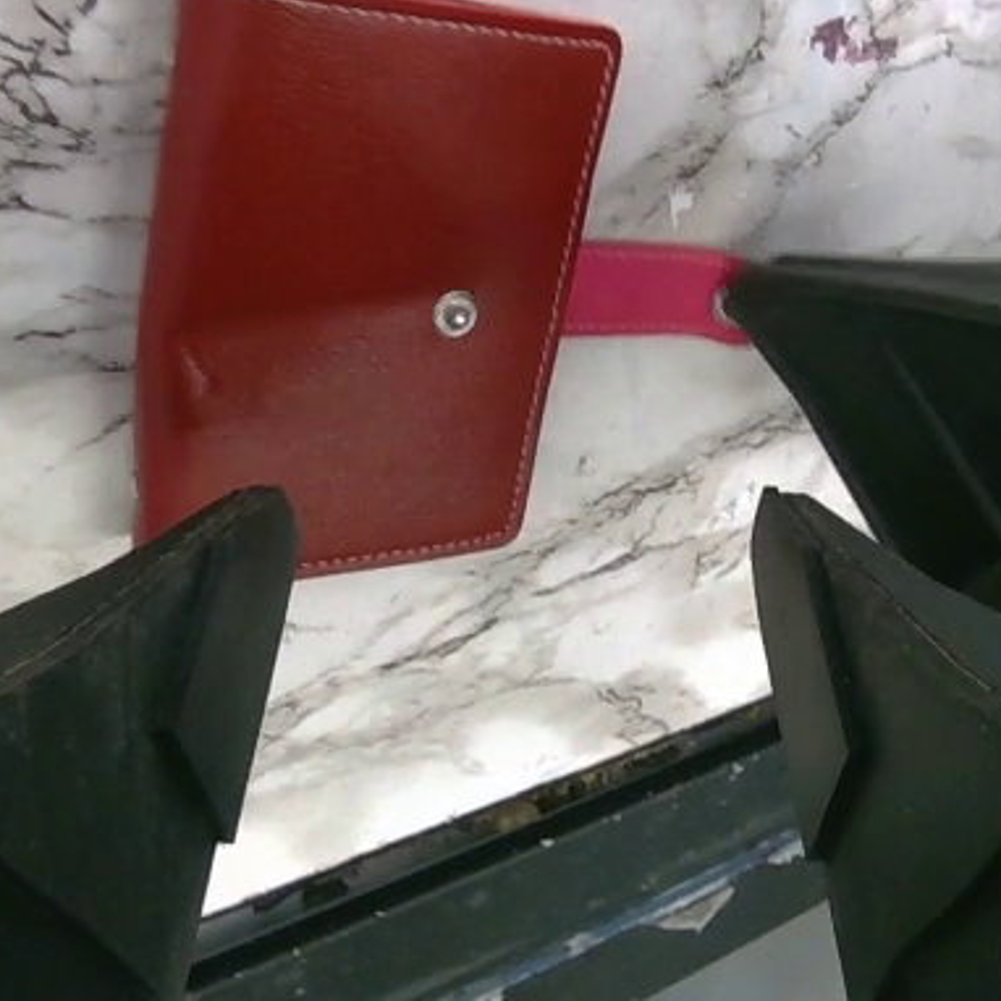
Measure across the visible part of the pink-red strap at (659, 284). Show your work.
Actual size ≈ 2.0 cm
Edge pixels: (656, 334), (662, 245)
Size in pixels = √((662 − 656)² + (334 − 245)²) = 89 px
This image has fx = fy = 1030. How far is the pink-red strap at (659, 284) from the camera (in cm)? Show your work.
Depth = focal length × actual size ÷ size in pixels = 1030 × 2.0 ÷ 89 = 23.1 cm
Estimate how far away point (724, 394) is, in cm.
25.2
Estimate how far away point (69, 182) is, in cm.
15.3
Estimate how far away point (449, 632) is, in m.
0.244
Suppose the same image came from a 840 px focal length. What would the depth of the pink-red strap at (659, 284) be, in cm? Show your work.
Depth = focal length × actual size ÷ size in pixels = 840 × 2.0 ÷ 89 = 18.9 cm
